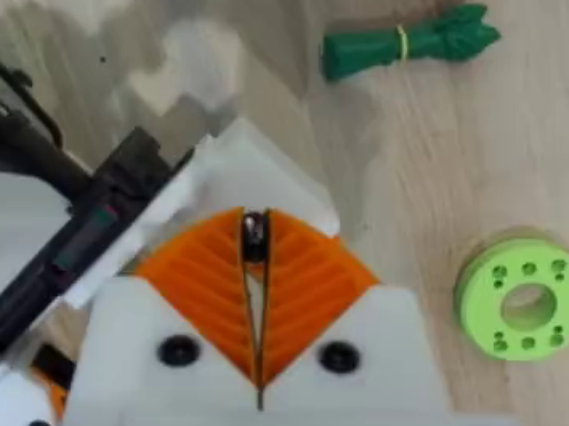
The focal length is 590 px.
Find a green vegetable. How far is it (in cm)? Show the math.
Pixel: (414, 44)
Edges: (321, 62), (492, 25)
Size in pixels = √((492 − 321)² + (62 − 25)²) = 175 px
Actual size ≈ 9.8 cm
Depth = focal length × actual size / size in pixels = 590 × 9.8 / 175 = 33.0 cm
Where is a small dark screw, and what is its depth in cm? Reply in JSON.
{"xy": [250, 237], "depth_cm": 16.8}
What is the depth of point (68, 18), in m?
0.365
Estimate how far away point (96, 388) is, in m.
0.118
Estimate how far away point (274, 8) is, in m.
0.360
